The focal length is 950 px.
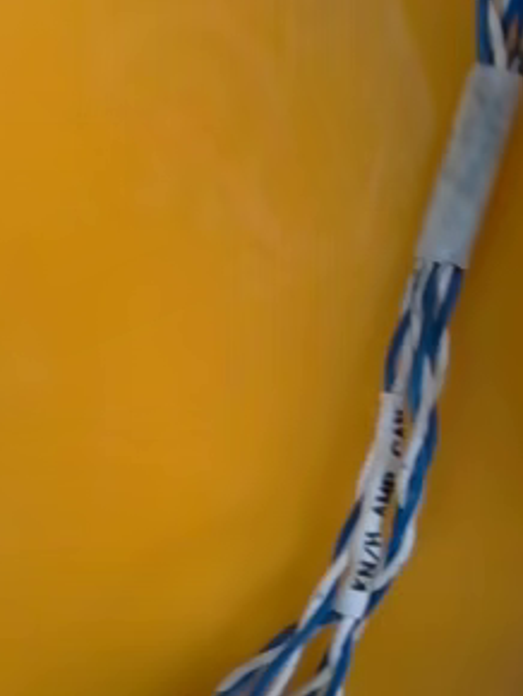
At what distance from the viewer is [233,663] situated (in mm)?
105

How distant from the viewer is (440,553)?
0.108 meters

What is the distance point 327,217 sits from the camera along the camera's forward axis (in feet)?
0.336

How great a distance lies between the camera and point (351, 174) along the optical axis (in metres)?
0.102

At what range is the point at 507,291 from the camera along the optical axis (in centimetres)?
10.7

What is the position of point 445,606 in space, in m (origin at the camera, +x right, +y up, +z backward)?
(0.021, -0.029, -0.109)

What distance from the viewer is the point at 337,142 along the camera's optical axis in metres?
0.102

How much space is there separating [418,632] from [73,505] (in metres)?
0.042

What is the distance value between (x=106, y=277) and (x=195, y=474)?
0.076 feet

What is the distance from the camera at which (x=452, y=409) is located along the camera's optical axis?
0.107 m

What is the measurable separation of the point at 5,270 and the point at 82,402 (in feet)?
0.053

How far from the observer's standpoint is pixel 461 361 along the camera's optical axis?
107mm

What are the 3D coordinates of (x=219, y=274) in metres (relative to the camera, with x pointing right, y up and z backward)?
(-0.005, 0.008, -0.101)

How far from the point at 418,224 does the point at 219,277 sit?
0.022 m

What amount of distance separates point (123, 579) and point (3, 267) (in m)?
0.036

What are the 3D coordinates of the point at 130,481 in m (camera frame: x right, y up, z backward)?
(-0.014, -0.014, -0.101)

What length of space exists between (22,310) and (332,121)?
3.8cm

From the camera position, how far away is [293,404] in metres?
0.104
